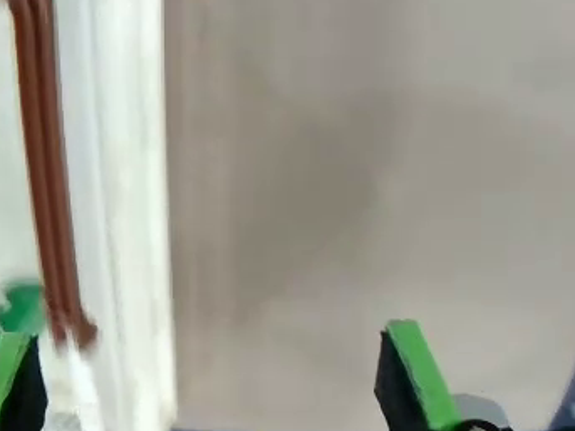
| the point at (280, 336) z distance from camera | 47.9 cm |
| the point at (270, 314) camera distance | 46.9 cm |
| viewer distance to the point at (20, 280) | 45.0 cm |
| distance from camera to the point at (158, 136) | 39.0 cm |
